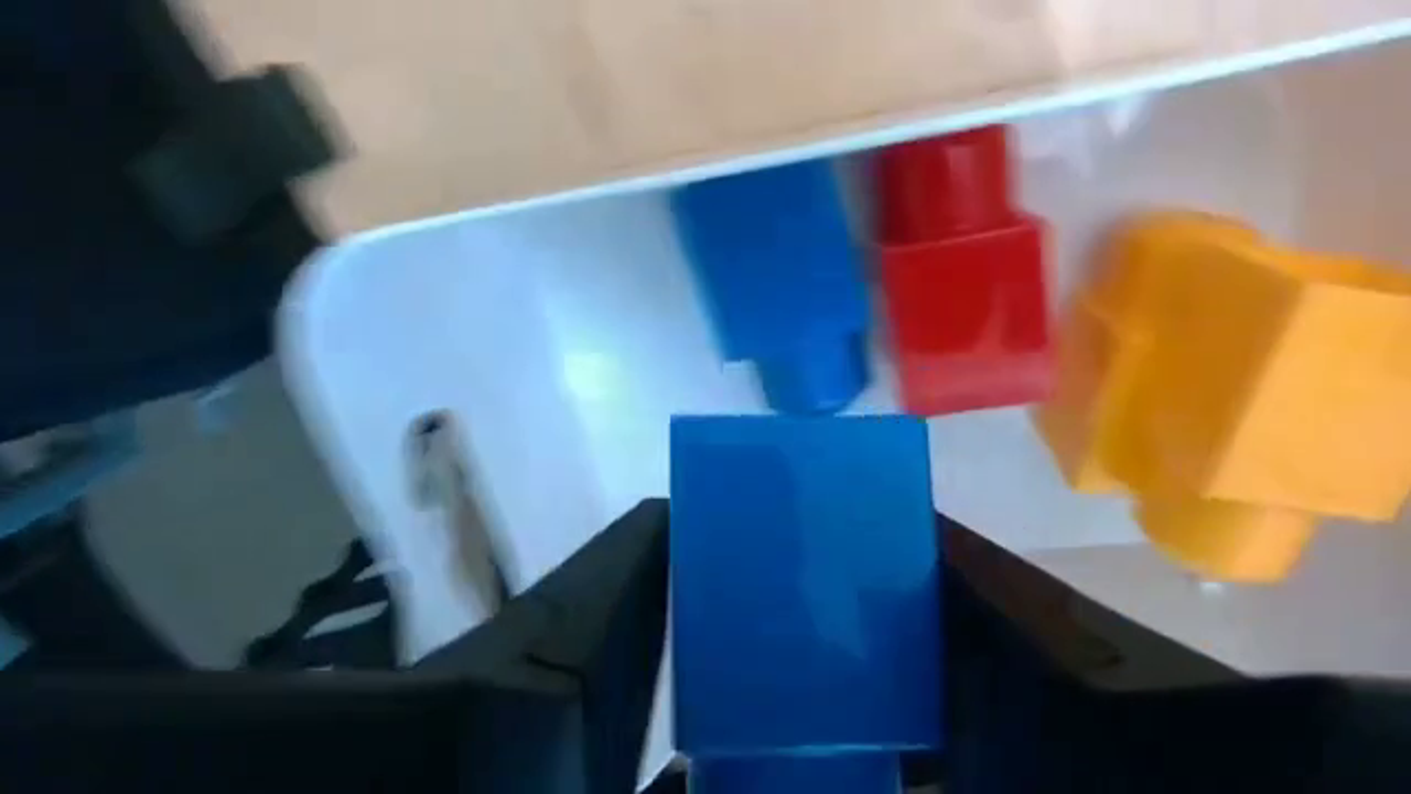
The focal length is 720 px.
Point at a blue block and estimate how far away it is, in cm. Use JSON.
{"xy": [805, 559], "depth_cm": 8.2}
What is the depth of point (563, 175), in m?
0.18
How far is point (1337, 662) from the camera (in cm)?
19.7
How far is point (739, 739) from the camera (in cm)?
7.9
